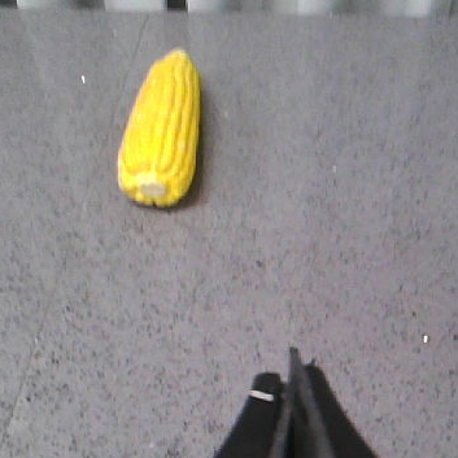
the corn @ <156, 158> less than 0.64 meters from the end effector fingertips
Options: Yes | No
Yes

